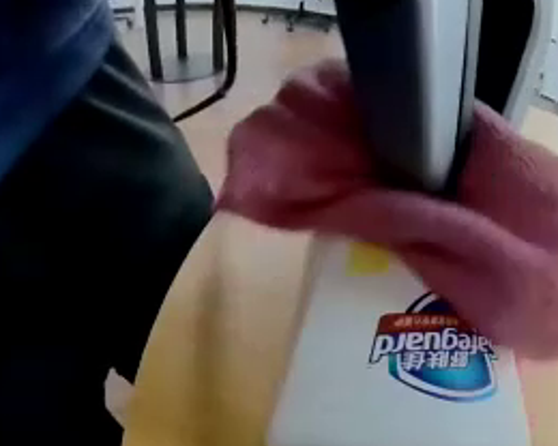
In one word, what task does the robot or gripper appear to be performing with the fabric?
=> Wiping
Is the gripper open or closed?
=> Unclear from this view
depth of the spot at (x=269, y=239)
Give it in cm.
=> 19.8
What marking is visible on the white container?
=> It bears an upside-down Safeguard logo in blue, red and white, with Chinese characters.
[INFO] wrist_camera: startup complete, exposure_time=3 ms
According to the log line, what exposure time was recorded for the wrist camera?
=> 3 ms
